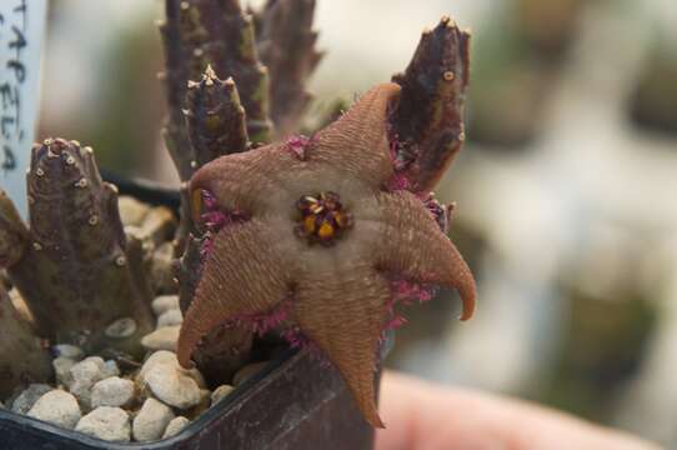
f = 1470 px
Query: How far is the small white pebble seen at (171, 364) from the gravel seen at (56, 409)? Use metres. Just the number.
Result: 0.02
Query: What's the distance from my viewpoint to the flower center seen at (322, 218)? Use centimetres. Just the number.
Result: 19
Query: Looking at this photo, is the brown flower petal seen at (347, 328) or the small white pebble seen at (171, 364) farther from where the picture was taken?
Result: small white pebble
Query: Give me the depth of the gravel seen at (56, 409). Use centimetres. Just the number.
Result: 21
